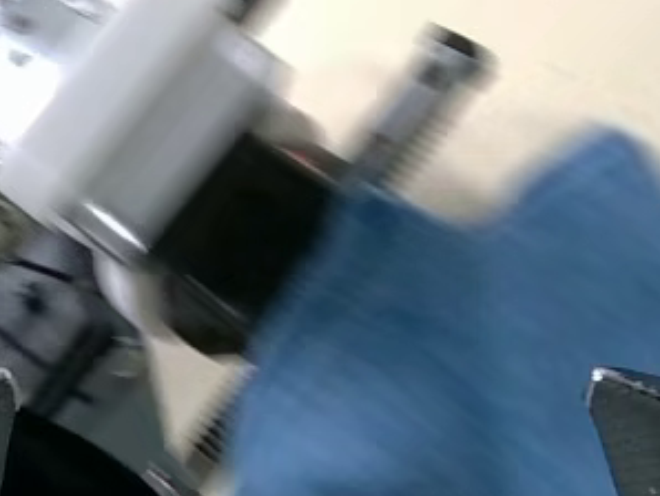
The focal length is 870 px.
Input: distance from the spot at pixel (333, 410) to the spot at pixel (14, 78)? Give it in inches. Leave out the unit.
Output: 4.4
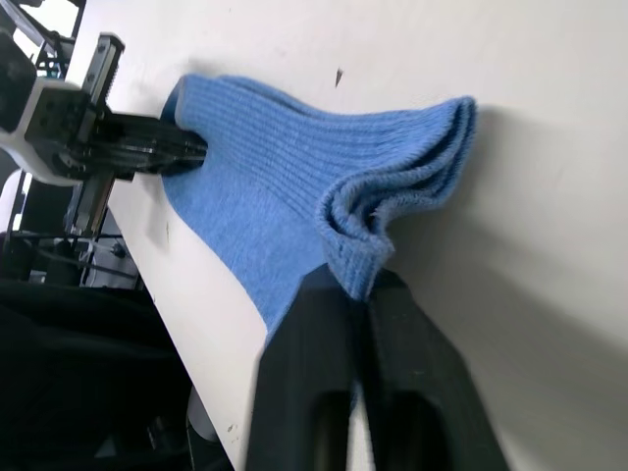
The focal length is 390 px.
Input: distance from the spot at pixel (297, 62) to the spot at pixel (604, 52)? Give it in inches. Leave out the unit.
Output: 4.8
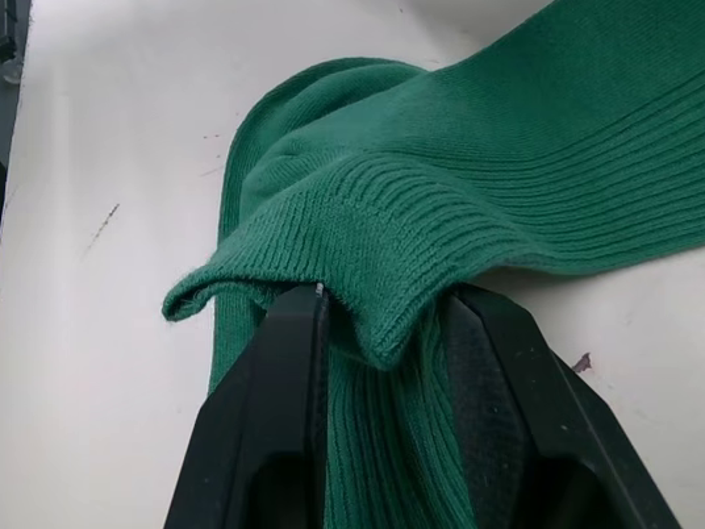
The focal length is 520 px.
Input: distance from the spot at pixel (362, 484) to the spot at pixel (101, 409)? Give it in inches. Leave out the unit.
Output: 3.3
